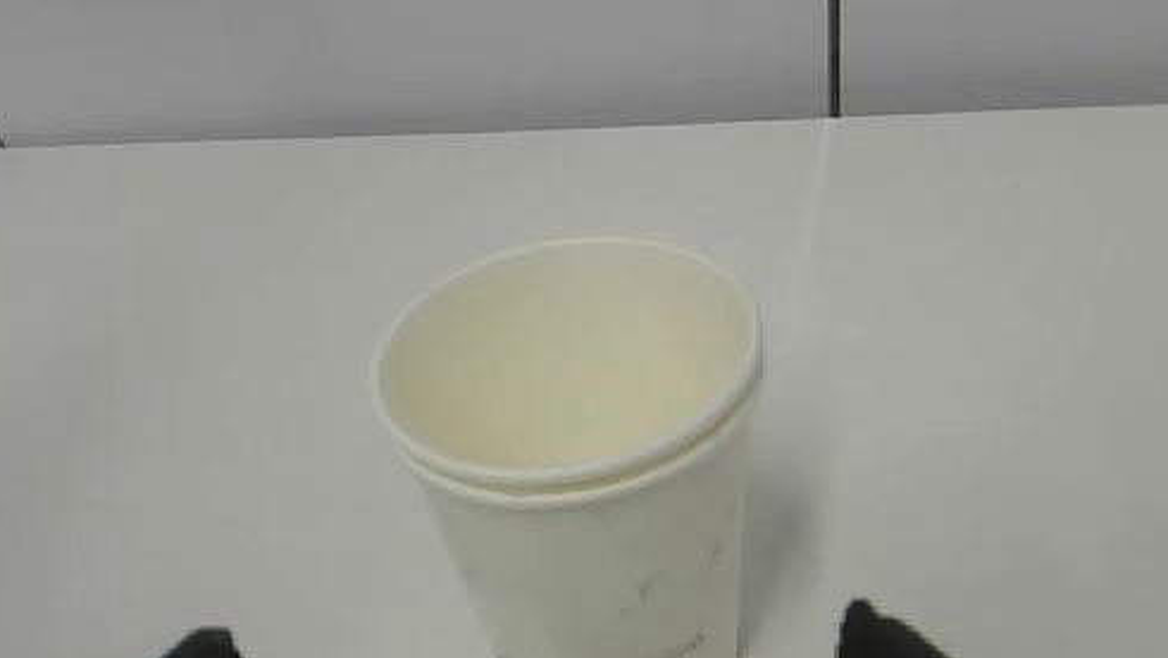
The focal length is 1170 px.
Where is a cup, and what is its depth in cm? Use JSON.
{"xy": [568, 387], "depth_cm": 25.2}
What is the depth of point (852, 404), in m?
0.323
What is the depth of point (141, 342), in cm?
41.5
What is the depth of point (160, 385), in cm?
39.1
